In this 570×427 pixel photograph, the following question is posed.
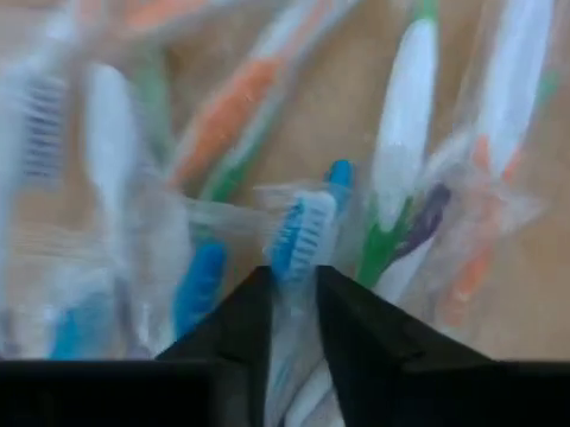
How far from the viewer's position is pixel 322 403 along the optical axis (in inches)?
4.78

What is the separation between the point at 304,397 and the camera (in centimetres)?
12.0

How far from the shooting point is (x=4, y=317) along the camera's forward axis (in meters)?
0.13

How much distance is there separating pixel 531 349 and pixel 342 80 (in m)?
0.11

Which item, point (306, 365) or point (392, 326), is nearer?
point (392, 326)

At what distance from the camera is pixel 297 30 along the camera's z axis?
4.81 inches

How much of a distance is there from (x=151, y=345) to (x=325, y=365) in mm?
54

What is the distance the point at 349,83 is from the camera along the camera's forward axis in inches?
5.13

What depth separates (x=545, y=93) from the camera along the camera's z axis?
0.13 metres

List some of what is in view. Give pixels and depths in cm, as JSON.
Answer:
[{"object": "blue-and-white toothbrush", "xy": [302, 231], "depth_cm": 10.4}]

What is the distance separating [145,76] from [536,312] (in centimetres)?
15.2

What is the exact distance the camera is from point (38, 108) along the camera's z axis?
12.5 centimetres

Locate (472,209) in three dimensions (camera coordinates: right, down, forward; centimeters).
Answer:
(5.6, -0.1, 11.9)

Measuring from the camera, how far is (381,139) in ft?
0.38

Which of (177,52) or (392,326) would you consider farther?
(177,52)

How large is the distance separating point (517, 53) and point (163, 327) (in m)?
0.14

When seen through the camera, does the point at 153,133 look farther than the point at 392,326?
Yes

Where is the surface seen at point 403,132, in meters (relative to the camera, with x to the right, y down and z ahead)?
(0.034, -0.023, 0.113)
